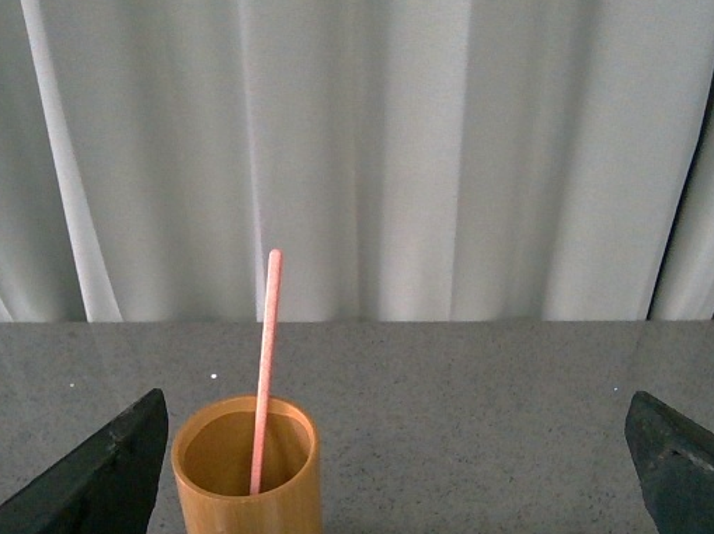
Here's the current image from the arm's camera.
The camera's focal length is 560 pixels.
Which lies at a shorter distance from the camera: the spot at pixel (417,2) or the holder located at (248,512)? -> the holder located at (248,512)
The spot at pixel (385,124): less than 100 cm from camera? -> yes
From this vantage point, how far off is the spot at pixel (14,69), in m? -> 0.537 m
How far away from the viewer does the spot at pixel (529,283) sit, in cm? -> 64.8 cm
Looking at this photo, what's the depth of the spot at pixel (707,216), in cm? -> 58.1 cm
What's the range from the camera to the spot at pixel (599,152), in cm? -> 55.5 cm
